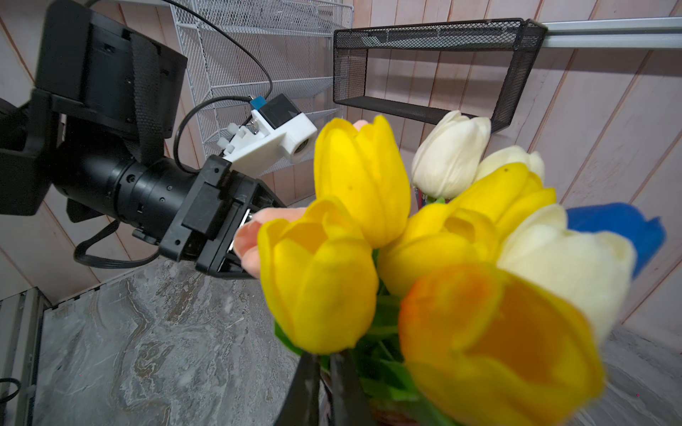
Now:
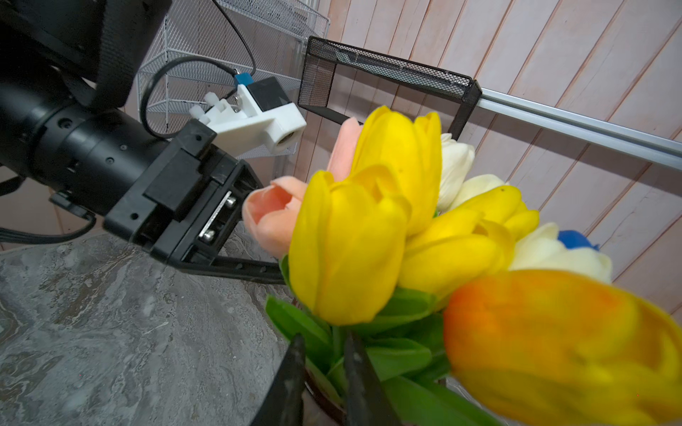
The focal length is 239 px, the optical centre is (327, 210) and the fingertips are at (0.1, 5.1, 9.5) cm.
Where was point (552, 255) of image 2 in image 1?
[546, 243]
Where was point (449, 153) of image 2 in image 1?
[453, 134]
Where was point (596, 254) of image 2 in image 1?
[596, 239]
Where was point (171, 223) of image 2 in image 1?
[207, 242]
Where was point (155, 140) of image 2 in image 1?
[192, 175]
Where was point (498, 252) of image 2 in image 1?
[471, 248]
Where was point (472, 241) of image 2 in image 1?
[440, 240]
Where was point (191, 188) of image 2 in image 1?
[216, 213]
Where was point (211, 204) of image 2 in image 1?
[235, 222]
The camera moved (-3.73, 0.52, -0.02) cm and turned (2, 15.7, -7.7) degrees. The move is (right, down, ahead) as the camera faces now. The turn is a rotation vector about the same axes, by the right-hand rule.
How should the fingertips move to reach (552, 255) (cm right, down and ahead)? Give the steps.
Same point in image 1: (546, 243)
Lens distortion: small
With the camera's turn undone = (546, 243) rotated by (-2, -15.7, 7.7) degrees = (443, 265)
Parallax in x = 443 - 552 = -109 px
Pixels from centre = 443 - 327 = 116 px
Depth = (focal length * move right - pixels from centre * move ahead) / parallax = (239 * (-3.73) - 116 * (-0.02)) / (-109) = (-891.47 - (-2.32)) / (-109) = -889.15 / (-109) = 8.2 cm
Right of the camera: about 7.8 cm
Down from the camera: about 1.4 cm
From the fingertips = (right, down, depth) - fingertips = (7.8, 1.4, 8.2) - (0.1, 5.1, 9.5) = (7.7, -3.7, -1.3) cm
Is that point where the fingertips would close? no
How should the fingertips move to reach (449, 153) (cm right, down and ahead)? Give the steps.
Same point in image 1: (453, 134)
Lens distortion: small
With the camera's turn undone = (453, 134) rotated by (-2, -15.7, 7.7) degrees = (385, 162)
Parallax in x = 385 - 449 = -64 px
Pixels from centre = 385 - 327 = 58 px
Depth = (focal length * move right - pixels from centre * move ahead) / parallax = (239 * (-3.73) - 58 * (-0.02)) / (-64) = (-891.47 - (-1.16)) / (-64) = -890.31 / (-64) = 13.9 cm
Right of the camera: about 7.2 cm
Down from the camera: about -3.1 cm
From the fingertips = (right, down, depth) - fingertips = (7.2, -3.1, 13.9) - (0.1, 5.1, 9.5) = (7.1, -8.2, 4.4) cm
Is that point where the fingertips would close? no
